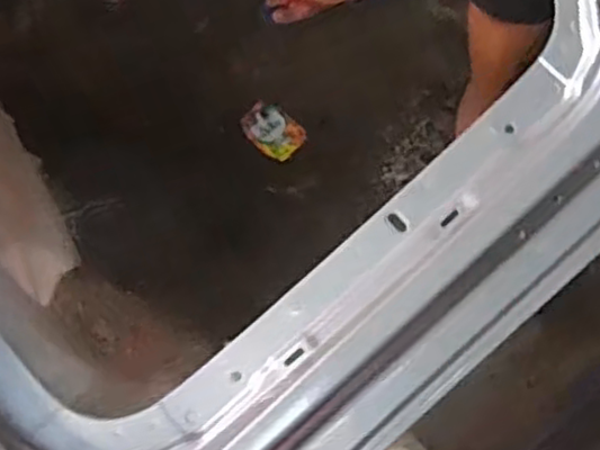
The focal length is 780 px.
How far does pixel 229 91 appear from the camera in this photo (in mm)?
1630

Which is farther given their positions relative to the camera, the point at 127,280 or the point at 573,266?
the point at 127,280

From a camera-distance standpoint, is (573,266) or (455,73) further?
(455,73)

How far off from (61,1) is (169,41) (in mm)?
243

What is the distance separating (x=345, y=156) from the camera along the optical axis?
5.120 feet

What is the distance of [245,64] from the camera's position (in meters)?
1.64

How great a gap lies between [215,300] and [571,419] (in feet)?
2.26

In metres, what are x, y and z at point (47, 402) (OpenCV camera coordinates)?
(-0.219, 0.154, 0.672)

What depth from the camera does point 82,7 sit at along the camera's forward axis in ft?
5.40

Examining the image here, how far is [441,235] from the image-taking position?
2.202ft

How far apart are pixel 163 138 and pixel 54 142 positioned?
21.8cm

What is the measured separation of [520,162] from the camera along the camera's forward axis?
2.216ft

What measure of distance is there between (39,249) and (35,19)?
55.3 cm

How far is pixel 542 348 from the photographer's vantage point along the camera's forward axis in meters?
1.46

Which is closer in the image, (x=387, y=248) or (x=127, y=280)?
(x=387, y=248)

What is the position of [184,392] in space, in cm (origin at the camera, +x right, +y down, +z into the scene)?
(-10.0, 14.4, 67.2)

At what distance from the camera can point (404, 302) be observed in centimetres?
67.0

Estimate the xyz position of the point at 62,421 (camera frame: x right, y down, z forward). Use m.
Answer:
(-0.202, 0.167, 0.661)

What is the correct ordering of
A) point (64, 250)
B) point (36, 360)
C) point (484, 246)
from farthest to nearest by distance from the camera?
1. point (64, 250)
2. point (36, 360)
3. point (484, 246)

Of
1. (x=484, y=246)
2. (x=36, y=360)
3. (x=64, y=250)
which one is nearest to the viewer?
(x=484, y=246)

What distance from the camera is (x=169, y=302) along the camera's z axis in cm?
146.9

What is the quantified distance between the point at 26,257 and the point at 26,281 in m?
0.05

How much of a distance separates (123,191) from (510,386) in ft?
2.73
